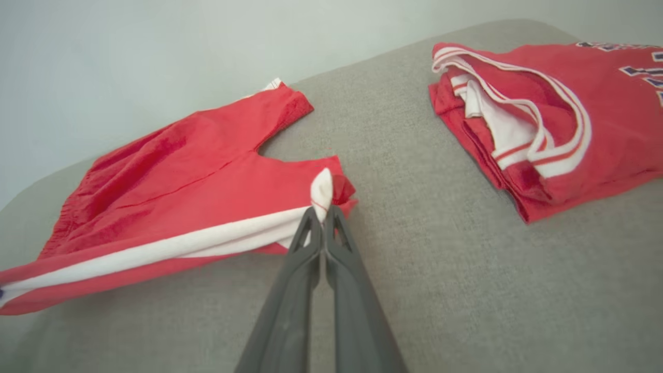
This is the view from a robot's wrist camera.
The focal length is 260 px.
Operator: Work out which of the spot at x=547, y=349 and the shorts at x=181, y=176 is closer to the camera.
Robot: The spot at x=547, y=349
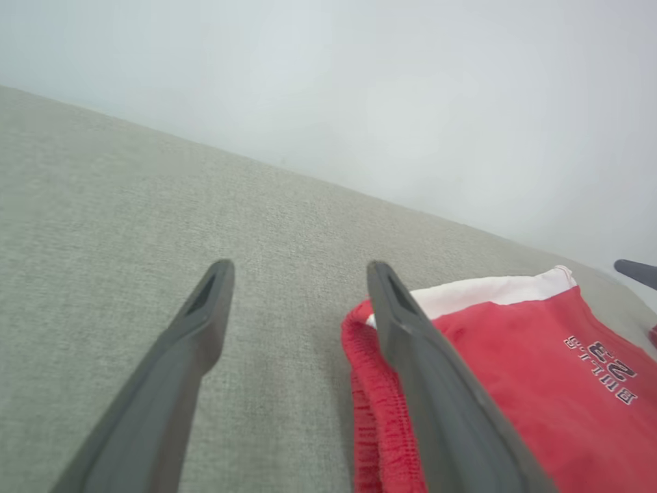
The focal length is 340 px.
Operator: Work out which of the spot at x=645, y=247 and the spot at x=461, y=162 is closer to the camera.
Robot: The spot at x=461, y=162
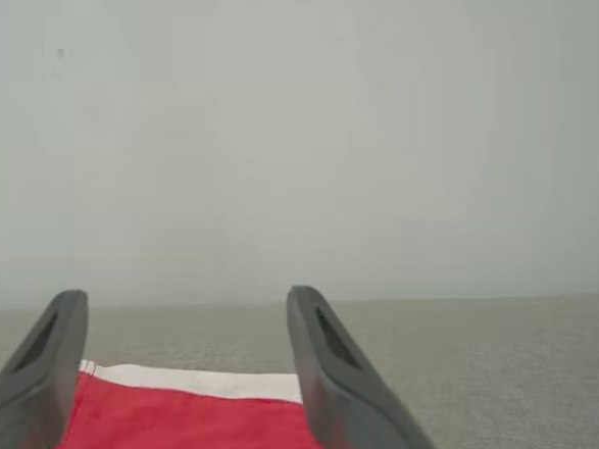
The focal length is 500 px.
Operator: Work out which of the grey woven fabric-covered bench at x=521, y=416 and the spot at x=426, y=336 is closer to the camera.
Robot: The grey woven fabric-covered bench at x=521, y=416
